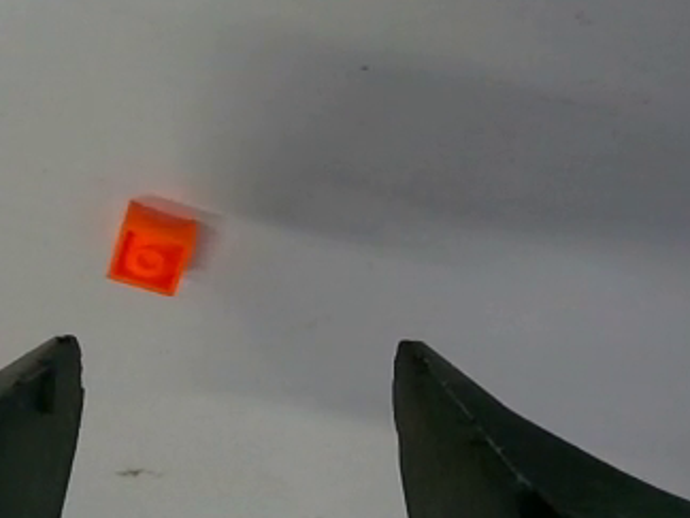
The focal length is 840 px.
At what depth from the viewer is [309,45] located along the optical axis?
6.30 inches

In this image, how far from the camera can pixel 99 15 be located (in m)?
0.15

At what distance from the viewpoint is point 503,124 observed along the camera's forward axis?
0.17 meters

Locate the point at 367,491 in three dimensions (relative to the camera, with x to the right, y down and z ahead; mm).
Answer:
(6, 67, 243)

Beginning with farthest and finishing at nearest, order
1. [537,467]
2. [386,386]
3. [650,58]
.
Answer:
[386,386]
[650,58]
[537,467]

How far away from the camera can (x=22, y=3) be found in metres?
0.15

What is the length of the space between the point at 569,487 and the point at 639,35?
4.20 inches

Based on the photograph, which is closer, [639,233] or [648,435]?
[639,233]

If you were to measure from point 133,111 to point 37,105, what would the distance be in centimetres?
1.9

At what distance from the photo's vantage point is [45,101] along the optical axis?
16.3 cm

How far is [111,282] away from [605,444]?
0.14 meters

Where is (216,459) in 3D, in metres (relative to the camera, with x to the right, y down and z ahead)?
(-0.036, 0.056, 0.232)

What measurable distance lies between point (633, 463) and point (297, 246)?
11.9 cm

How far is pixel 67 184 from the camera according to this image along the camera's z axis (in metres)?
0.17

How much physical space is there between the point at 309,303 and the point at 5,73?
85 mm

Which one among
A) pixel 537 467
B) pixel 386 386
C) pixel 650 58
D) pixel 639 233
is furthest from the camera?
pixel 386 386

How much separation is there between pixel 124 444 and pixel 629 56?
0.16m

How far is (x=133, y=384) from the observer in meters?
0.21

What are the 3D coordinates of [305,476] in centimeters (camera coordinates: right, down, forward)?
(-1.2, 6.2, 23.8)

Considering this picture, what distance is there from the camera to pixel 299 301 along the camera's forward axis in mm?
198

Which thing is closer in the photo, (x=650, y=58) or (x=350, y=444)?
(x=650, y=58)

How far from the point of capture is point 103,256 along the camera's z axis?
188 millimetres

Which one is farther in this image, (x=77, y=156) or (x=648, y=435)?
(x=648, y=435)
